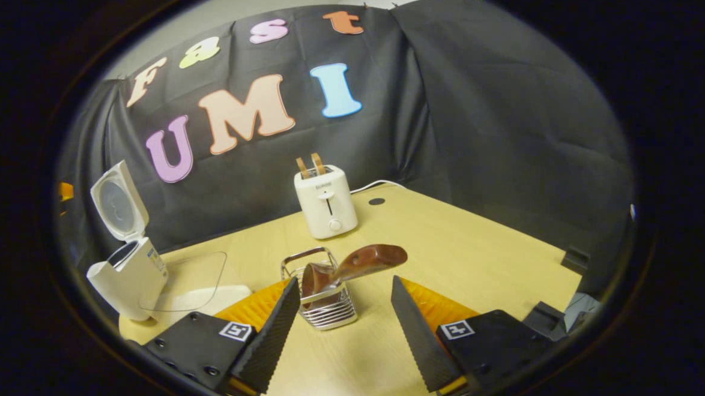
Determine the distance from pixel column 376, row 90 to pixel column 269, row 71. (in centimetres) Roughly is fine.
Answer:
48 centimetres.
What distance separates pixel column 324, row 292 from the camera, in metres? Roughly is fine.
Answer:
0.18 metres.
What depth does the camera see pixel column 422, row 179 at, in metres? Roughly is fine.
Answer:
0.88 metres.
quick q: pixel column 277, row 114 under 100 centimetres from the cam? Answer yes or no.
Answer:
Yes.
